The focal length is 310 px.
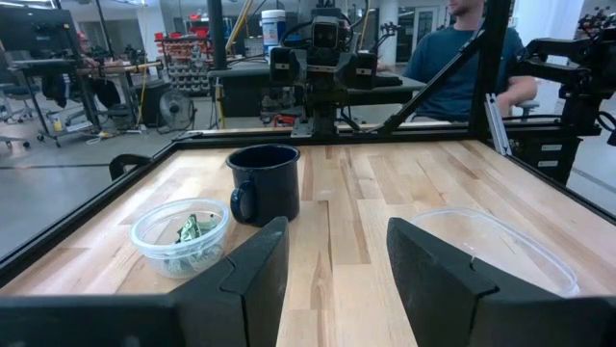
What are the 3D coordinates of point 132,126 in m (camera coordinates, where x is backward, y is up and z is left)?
(-3.535, 0.566, 2.036)

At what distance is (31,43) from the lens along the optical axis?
3020 millimetres

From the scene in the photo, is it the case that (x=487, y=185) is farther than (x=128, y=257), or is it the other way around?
(x=487, y=185)

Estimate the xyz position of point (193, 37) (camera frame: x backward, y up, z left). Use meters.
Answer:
(-3.697, 1.661, 1.394)

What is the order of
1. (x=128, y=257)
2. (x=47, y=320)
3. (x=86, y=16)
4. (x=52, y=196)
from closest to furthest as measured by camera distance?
(x=47, y=320) → (x=128, y=257) → (x=52, y=196) → (x=86, y=16)

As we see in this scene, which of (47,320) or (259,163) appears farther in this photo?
(259,163)

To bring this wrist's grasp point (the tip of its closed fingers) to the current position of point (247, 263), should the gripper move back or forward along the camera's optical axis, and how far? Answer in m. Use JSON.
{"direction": "back", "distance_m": 0.038}

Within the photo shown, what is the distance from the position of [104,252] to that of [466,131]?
73.6 cm

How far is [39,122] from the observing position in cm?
349.8

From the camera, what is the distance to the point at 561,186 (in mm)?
499

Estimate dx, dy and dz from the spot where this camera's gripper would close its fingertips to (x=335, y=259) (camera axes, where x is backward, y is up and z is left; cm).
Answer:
(-26.3, -8.0, -1.9)

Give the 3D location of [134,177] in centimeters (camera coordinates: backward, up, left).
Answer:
(-58.1, -0.3, 33.1)

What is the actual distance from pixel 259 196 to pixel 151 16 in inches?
176.47

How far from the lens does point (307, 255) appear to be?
0.378 meters

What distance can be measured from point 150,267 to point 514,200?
1.707 ft

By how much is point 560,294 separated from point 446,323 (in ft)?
1.083

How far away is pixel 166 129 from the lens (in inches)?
137.07

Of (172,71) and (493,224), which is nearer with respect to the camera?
(493,224)

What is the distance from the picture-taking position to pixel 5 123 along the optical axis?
336.3 cm

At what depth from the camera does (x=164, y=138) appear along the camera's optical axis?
3293mm

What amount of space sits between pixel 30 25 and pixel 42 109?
0.932 m

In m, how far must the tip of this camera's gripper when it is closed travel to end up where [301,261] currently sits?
0.271

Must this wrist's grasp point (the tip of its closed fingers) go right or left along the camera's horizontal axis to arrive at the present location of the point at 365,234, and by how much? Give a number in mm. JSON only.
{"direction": "right", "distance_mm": 62}

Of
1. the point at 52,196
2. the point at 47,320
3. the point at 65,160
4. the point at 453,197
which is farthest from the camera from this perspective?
the point at 65,160

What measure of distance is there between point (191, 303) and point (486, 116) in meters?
0.794

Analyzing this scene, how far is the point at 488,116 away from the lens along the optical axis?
0.687 metres

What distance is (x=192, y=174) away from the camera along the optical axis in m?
0.595
